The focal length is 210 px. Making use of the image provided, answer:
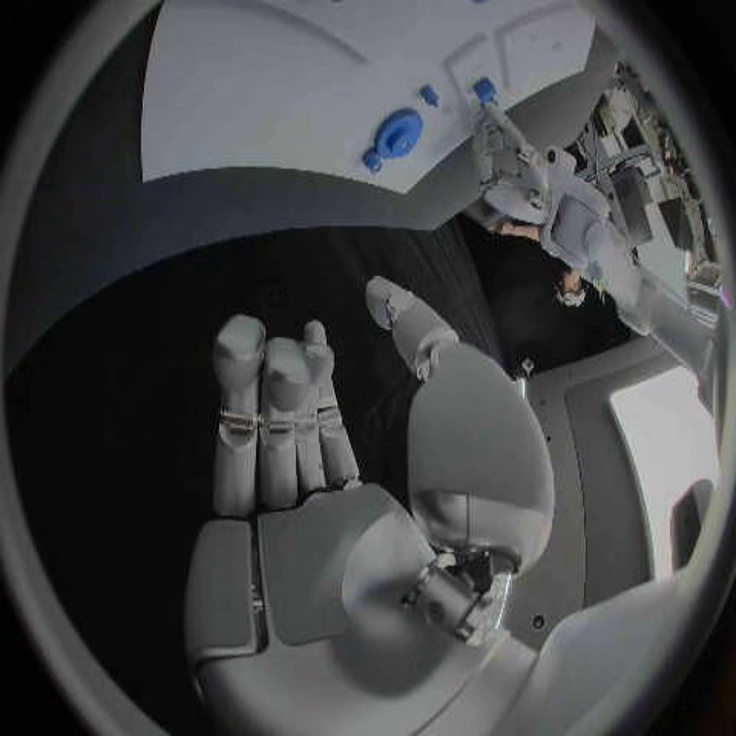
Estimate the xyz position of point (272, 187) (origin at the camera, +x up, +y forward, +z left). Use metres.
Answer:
(0.156, 0.180, 0.096)

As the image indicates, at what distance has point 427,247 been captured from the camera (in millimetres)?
1386

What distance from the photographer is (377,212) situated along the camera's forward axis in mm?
376

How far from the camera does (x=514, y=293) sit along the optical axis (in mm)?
2461

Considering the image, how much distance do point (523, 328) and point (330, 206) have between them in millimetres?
3421

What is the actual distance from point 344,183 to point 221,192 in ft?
0.529

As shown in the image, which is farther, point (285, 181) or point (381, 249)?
point (381, 249)

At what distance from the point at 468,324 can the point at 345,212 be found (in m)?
1.966

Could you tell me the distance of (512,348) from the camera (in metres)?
2.742

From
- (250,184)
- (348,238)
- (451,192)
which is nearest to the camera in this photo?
(250,184)

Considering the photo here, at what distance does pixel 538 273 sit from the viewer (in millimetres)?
2201

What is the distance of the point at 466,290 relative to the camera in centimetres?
202.8

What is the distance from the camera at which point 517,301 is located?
8.129ft

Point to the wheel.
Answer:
(399, 134)

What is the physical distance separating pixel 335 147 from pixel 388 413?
0.730m

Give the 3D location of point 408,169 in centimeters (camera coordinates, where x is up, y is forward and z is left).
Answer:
(25.5, 27.0, -7.5)

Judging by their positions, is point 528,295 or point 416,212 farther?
point 528,295

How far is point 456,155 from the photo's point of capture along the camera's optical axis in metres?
0.281
